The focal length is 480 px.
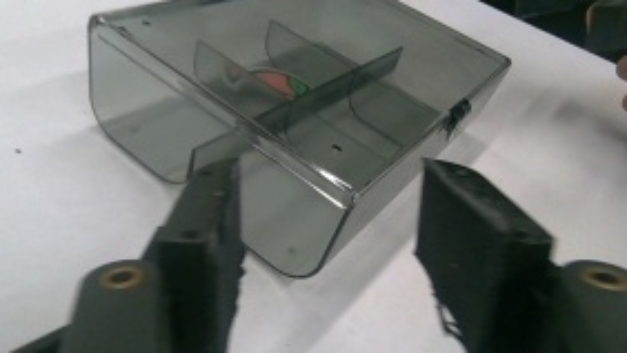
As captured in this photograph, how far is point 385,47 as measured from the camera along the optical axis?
1.010 feet

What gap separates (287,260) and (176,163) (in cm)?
5.7

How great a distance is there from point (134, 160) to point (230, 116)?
0.064 metres

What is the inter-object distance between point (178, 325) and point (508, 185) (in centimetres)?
23.5

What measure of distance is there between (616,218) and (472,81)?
0.112 meters

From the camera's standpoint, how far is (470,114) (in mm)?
254

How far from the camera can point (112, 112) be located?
0.192m

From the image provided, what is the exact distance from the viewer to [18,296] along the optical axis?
0.138 metres

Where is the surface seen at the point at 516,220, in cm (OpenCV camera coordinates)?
(3.2, 0.7, 7.9)

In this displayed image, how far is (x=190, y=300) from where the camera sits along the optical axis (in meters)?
0.075

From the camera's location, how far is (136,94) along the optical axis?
0.583ft

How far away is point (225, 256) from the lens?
83 millimetres

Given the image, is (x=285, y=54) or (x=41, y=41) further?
(x=285, y=54)

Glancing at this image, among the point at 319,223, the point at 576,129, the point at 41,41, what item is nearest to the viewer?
the point at 319,223

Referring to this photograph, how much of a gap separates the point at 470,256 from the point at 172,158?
0.426 ft

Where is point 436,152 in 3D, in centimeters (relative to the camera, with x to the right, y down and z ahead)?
(5.9, -1.2, 23.8)

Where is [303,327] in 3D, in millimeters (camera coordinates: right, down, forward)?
(-4, 51, 162)

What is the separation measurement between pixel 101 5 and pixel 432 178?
267 mm

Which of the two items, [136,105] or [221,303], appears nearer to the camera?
[221,303]

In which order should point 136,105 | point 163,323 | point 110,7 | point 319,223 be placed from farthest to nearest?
point 110,7, point 136,105, point 319,223, point 163,323

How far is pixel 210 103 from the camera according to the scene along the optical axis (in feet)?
0.521

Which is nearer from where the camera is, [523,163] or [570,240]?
[570,240]

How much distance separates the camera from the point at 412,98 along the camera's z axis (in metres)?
0.308
